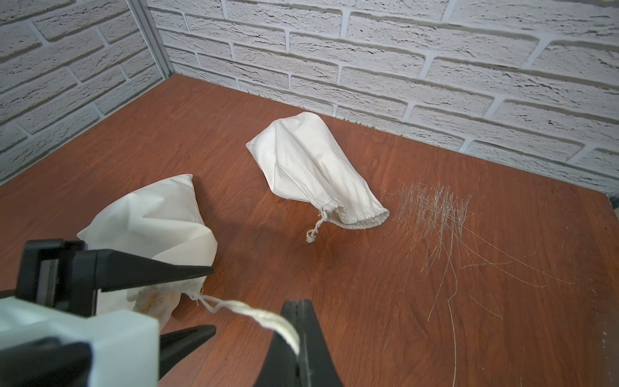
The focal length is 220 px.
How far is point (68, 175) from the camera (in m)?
0.476
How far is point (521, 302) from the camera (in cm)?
30.7
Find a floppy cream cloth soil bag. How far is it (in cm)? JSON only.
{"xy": [297, 153], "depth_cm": 36.8}
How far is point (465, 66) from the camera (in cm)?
39.9
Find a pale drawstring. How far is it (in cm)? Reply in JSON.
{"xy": [271, 321], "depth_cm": 8.3}
